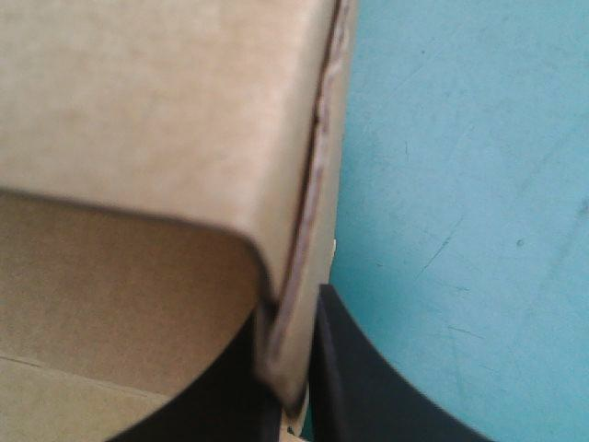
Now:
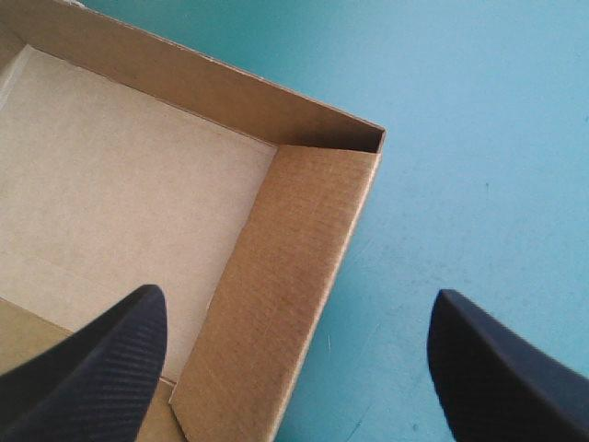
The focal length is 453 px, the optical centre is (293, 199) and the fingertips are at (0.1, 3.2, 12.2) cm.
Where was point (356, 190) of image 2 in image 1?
out of view
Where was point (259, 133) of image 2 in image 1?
out of view
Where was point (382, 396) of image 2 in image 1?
[476, 208]
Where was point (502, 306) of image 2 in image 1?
out of view
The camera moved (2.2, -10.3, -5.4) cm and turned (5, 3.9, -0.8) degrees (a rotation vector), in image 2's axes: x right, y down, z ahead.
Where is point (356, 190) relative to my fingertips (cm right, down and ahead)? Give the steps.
Match in image 1: out of view, so can't triangulate
Depth: about 21.0 cm
Right of the camera = (x - centre x) * depth / focal length = (356 - 293) * 21.0 / 453 = 2.9 cm
Down from the camera = (y - centre y) * depth / focal length = (190 - 199) * 21.0 / 453 = -0.4 cm
Offset = (right, down, depth) - fingertips = (2.9, -0.4, 21.0) - (0.1, 3.2, 12.2) = (2.8, -3.6, 8.8) cm
If I closed now, would that point be between the fingertips? no
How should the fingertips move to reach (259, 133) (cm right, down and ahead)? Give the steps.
Match in image 1: out of view, so can't triangulate
Depth: about 32.4 cm
Right of the camera = (x - centre x) * depth / focal length = (259 - 293) * 32.4 / 453 = -2.4 cm
Down from the camera = (y - centre y) * depth / focal length = (133 - 199) * 32.4 / 453 = -4.7 cm
Offset = (right, down, depth) - fingertips = (-2.4, -4.7, 32.4) - (0.1, 3.2, 12.2) = (-2.5, -7.9, 20.2) cm
If I closed now, would that point be between the fingertips? no
